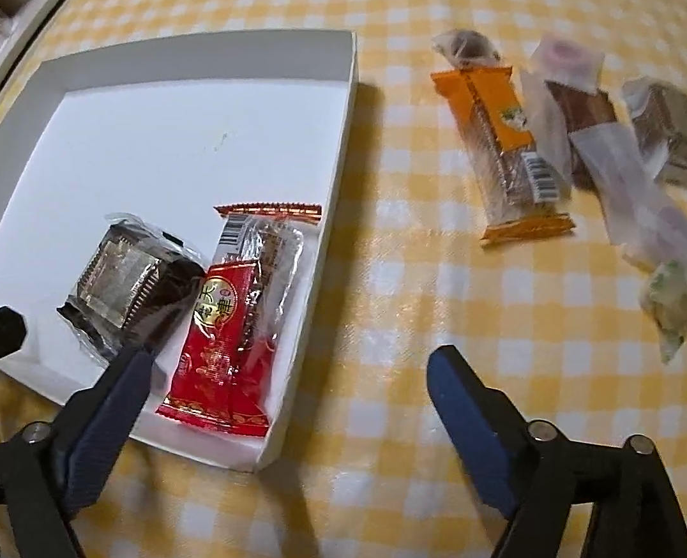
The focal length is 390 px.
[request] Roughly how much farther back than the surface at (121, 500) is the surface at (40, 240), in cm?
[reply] 6.0 cm
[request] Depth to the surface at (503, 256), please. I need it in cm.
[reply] 21.1 cm
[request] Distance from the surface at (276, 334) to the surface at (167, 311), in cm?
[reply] 6.4 cm
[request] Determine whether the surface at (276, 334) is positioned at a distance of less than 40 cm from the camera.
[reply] yep
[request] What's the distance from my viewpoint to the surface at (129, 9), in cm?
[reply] 32.1 cm
